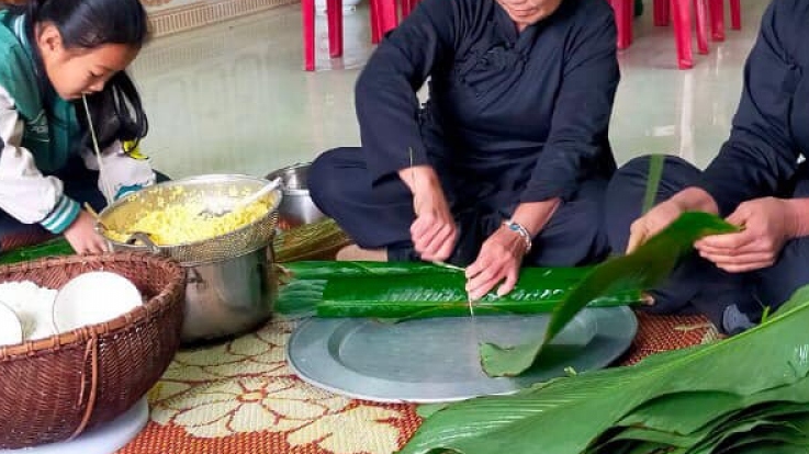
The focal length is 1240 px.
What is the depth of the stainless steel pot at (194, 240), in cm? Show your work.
Opposite edges: (99, 222), (278, 222)
Physical size ~ 30.1 cm
Size in pixels = 278 - 99 = 179 px
Depth = focal length * physical size / size in pixels = 1240 * 30.1 / 179 = 208.5 cm
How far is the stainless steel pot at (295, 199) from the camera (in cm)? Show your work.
Opposite edges: (286, 166), (303, 225)
Physical size ~ 14.0 cm
Size in pixels = sqrt((303 - 286)**2 + (225 - 166)**2) = 61 px
Depth = focal length * physical size / size in pixels = 1240 * 14.0 / 61 = 284.6 cm
